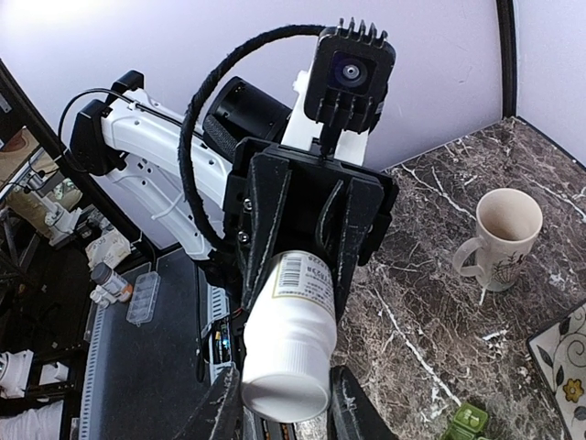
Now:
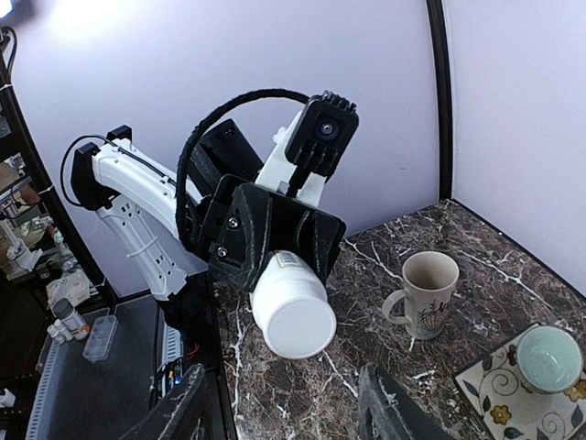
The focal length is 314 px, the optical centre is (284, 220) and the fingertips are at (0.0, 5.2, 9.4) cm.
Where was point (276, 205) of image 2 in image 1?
[298, 179]
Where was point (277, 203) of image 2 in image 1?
[299, 176]
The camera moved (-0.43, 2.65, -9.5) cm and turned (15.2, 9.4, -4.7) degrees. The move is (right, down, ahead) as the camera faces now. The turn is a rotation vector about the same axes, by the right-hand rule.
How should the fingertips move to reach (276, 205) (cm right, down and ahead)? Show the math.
In image 1: (298, 179)
Lens distortion: small
Without the rotation = (298, 179) rotated by (-15.2, -9.4, 4.7) degrees = (246, 262)
Disparity in y = 262 - 205 = 57 px
Pixels from centre = 262 - 220 = 42 px
Depth = (focal length * move down - pixels from centre * move ahead) / disparity = (314 * 2.65 - 42 * (-9.5)) / 57 = (832.1 - (-399)) / 57 = 1231.1 / 57 = 21.6 cm
Right of the camera = (x - centre x) * depth / focal length = (276 - 284) * 21.6 / 314 = -0.6 cm
Down from the camera = (y - centre y) * depth / focal length = (205 - 220) * 21.6 / 314 = -1.0 cm
From the fingertips = (right, down, depth) - fingertips = (-0.6, -1.0, 21.6) - (0.0, 5.2, 9.4) = (-0.6, -6.2, 12.2) cm
Is that point where the fingertips would close? no
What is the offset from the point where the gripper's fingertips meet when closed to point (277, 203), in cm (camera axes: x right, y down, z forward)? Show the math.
In image 1: (299, 176)
Lens distortion: small
Without the rotation = (299, 176) rotated by (-15.2, -9.4, 4.7) degrees = (247, 259)
Disparity in y = 259 - 203 = 56 px
Pixels from centre = 259 - 220 = 39 px
Depth = (focal length * move down - pixels from centre * move ahead) / disparity = (314 * 2.65 - 39 * (-9.5)) / 56 = (832.1 - (-370.5)) / 56 = 1202.6 / 56 = 21.5 cm
Right of the camera = (x - centre x) * depth / focal length = (277 - 284) * 21.5 / 314 = -0.5 cm
Down from the camera = (y - centre y) * depth / focal length = (203 - 220) * 21.5 / 314 = -1.2 cm
From the fingertips = (right, down, depth) - fingertips = (-0.5, -1.2, 21.5) - (0.0, 5.2, 9.4) = (-0.5, -6.4, 12.1) cm
Is that point where the fingertips would close? no
